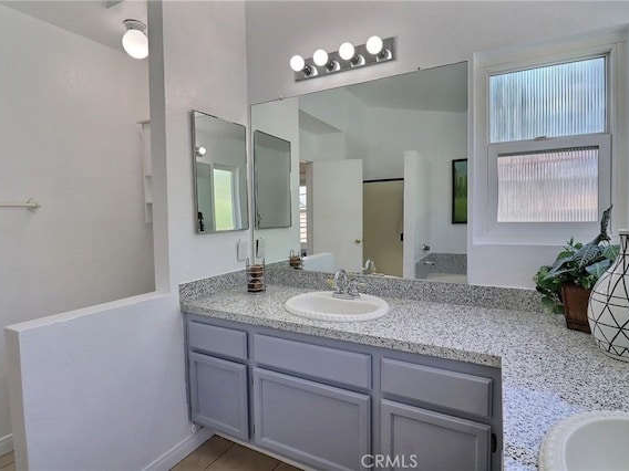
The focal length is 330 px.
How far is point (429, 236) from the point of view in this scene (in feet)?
5.60

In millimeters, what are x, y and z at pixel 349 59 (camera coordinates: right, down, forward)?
(188, -946, 1780)

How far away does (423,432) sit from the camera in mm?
1199

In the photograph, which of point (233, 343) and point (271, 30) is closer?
point (233, 343)

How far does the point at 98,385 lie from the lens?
4.66 ft

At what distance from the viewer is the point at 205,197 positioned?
6.12 ft

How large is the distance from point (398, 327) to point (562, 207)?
2.97 ft

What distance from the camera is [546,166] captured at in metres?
1.46

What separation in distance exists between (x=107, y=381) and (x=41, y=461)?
1.02ft

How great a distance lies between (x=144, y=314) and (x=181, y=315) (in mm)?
221

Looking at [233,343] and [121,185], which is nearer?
[233,343]

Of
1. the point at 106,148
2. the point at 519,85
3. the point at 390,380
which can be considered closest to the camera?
the point at 390,380

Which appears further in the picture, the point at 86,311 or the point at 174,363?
the point at 174,363

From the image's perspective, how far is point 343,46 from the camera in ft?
5.71

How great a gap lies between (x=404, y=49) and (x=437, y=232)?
945mm

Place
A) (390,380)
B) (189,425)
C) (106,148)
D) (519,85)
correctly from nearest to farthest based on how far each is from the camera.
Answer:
(390,380)
(519,85)
(189,425)
(106,148)

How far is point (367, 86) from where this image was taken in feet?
5.92

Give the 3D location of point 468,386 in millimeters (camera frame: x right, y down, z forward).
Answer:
(518, 506, 1103)

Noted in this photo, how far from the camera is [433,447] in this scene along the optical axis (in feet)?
3.90

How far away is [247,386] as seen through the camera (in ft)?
5.24

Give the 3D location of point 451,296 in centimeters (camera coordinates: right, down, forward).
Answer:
(68, 30, 163)

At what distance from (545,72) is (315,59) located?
111 cm

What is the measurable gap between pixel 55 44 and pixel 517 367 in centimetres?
286
